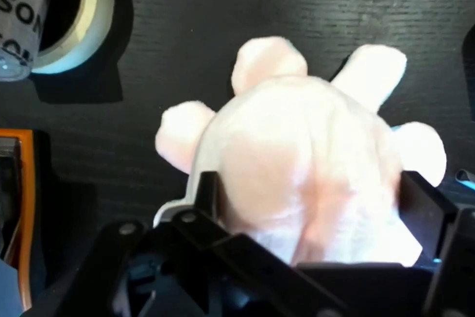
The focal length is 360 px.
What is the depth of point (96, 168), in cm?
23.9
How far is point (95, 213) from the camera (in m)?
0.243
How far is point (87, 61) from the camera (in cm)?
22.8
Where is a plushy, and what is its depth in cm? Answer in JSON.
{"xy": [281, 122], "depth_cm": 15.7}
